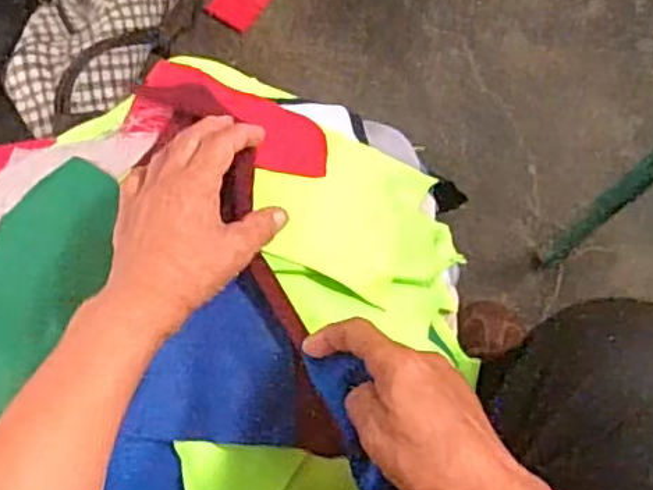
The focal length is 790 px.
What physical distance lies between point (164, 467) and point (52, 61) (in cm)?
59.2

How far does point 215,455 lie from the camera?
1.696 feet

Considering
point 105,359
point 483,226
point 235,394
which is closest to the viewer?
point 105,359

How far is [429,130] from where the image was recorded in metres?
0.99

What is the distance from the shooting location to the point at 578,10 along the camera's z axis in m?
1.02

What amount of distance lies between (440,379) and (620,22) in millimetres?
766

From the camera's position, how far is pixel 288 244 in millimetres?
534

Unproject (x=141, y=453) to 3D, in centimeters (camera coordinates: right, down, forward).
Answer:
(-11.7, 13.0, 51.4)

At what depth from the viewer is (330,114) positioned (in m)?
0.62

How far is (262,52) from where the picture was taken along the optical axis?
1.04 m

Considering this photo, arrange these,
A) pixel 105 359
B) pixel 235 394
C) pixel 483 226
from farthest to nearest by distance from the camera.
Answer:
pixel 483 226, pixel 235 394, pixel 105 359

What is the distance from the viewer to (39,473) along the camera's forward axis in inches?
14.42

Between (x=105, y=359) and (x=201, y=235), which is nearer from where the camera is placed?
(x=105, y=359)

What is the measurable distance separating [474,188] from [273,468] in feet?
1.76

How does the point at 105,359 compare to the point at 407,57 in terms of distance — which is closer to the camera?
the point at 105,359

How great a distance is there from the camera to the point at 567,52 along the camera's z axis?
39.75 inches

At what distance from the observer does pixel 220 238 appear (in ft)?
1.50

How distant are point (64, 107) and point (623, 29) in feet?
2.31

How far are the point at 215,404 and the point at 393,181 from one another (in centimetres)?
20.6

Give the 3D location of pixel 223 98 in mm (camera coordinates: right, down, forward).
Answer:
(-79, -113, 605)

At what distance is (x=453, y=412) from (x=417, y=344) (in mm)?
142

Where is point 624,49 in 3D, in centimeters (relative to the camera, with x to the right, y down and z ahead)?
(38.4, -25.2, 100.1)
